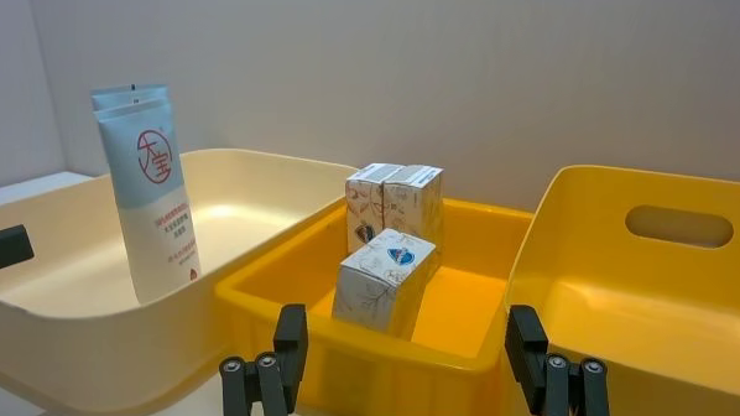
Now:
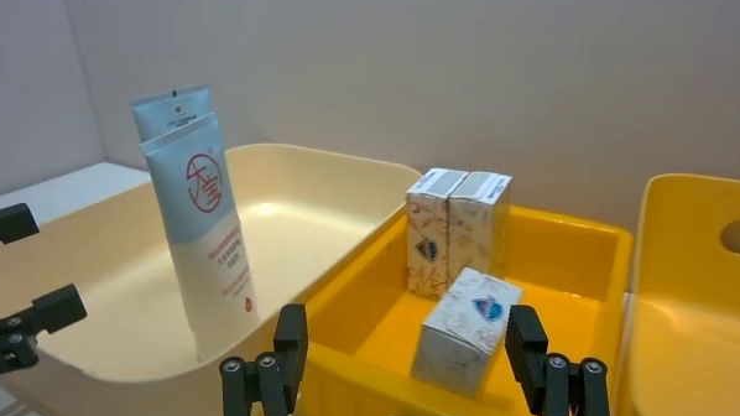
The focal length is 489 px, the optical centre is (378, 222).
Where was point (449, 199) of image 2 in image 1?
[384, 185]
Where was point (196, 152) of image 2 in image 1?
[147, 128]
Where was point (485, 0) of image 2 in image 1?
[418, 14]
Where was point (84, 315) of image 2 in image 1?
[32, 255]
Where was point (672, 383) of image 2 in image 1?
[582, 347]
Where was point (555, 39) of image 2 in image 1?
[478, 47]
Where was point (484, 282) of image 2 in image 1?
[401, 238]
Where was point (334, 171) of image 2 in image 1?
[286, 172]
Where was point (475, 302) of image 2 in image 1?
[390, 251]
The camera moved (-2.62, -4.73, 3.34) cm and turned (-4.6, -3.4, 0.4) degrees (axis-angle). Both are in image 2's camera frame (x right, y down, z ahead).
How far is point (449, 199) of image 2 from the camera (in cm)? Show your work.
Match in image 1: (384, 185)
Lens distortion: small
Corrected for the turn = (384, 185) rotated by (4.6, 3.4, -0.4) degrees = (413, 145)
Disparity in y = 145 - 199 = -54 px
Pixels from centre = 145 - 222 = -77 px
Depth = (focal length * move down - pixels from centre * move ahead) / disparity = (489 * (-4.73) - (-77) * 3.34) / (-54) = (-2312.97 - (-257.18)) / (-54) = -2055.79 / (-54) = 38.1 cm
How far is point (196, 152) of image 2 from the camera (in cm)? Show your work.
Match in image 1: (147, 128)
Lens distortion: small
Corrected for the turn = (147, 128) rotated by (4.6, 3.4, -0.4) degrees = (177, 91)
Disparity in y = 91 - 152 = -61 px
Pixels from centre = 91 - 222 = -131 px
Depth = (focal length * move down - pixels from centre * move ahead) / disparity = (489 * (-4.73) - (-131) * 3.34) / (-61) = (-2312.97 - (-437.54)) / (-61) = -1875.43 / (-61) = 30.7 cm
